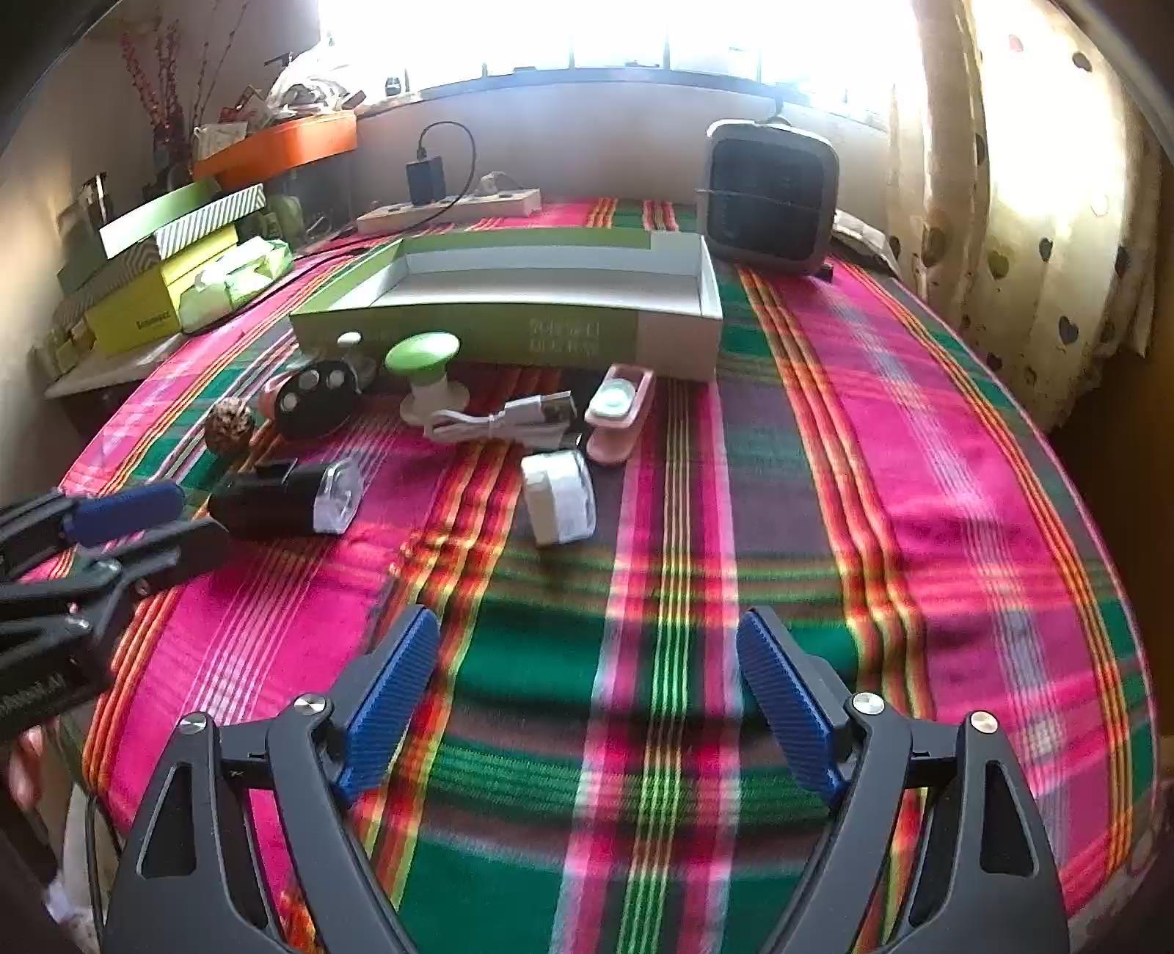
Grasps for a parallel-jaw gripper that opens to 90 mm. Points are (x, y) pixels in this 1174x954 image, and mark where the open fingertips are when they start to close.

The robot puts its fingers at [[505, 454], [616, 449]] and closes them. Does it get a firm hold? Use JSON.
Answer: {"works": false, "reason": "misses"}

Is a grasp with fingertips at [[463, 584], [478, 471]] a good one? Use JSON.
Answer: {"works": false, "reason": "misses"}

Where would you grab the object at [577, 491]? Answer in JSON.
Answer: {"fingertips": [[495, 520], [622, 515]]}

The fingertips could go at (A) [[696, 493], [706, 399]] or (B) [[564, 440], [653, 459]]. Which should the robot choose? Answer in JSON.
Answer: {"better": "B", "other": "misses"}

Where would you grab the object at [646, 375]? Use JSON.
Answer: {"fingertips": [[594, 387], [652, 467]]}

